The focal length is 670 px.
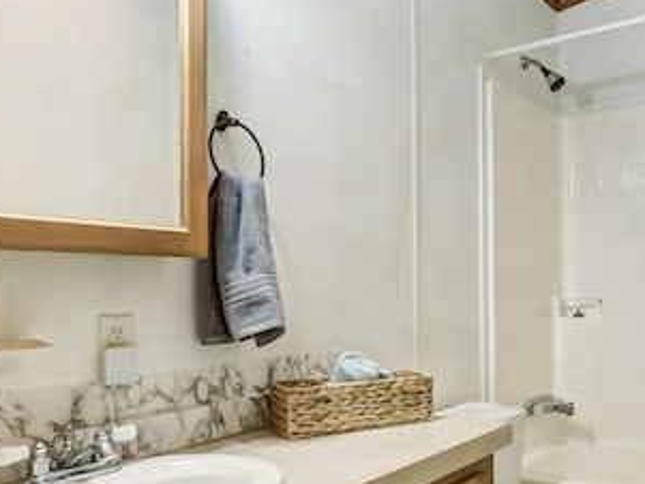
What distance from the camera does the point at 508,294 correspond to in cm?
261

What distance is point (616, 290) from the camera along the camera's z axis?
284 cm

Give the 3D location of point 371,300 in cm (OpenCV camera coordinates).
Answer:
(15, 18, 198)

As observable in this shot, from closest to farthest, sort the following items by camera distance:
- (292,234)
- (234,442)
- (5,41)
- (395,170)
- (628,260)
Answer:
(5,41) → (234,442) → (292,234) → (395,170) → (628,260)

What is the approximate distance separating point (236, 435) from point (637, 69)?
94.2 inches

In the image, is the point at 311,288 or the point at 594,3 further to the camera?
the point at 594,3

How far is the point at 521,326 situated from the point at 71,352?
1.91 m

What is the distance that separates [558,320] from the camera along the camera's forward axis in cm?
298

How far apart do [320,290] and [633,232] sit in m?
1.71

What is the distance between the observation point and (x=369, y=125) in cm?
202

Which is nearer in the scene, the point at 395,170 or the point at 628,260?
the point at 395,170

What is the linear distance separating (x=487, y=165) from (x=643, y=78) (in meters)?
0.95

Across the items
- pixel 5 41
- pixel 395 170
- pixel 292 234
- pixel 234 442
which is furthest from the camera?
pixel 395 170

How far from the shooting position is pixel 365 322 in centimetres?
195

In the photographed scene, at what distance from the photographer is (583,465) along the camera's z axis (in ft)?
9.03

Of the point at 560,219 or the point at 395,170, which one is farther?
the point at 560,219

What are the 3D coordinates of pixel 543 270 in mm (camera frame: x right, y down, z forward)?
(990, 130, 2867)

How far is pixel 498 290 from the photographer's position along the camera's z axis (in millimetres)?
2533

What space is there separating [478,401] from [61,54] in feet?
5.83

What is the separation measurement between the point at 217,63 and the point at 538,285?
182 cm

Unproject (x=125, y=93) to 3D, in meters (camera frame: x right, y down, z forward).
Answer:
(-0.37, -0.29, 1.38)

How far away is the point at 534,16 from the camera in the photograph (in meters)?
2.91

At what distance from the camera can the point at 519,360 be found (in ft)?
8.73
